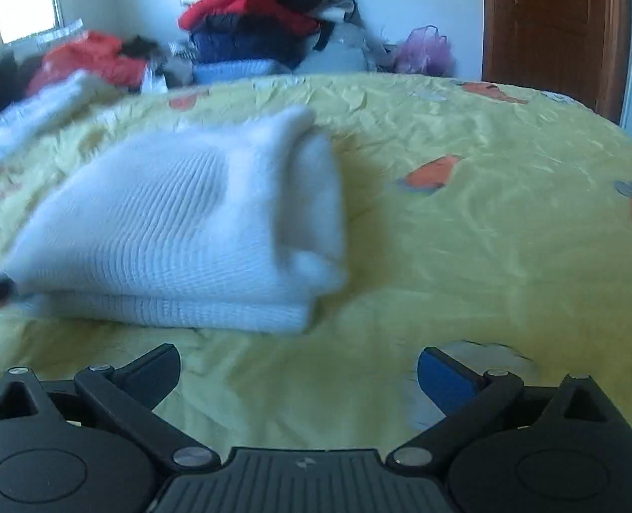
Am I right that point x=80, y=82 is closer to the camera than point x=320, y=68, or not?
yes
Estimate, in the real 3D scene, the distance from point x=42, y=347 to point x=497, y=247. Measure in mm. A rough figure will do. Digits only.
319
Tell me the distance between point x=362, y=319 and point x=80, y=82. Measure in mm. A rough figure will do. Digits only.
845
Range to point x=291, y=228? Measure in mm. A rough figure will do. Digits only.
194
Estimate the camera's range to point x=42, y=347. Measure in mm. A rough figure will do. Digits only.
195
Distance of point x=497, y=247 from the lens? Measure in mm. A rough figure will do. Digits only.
244
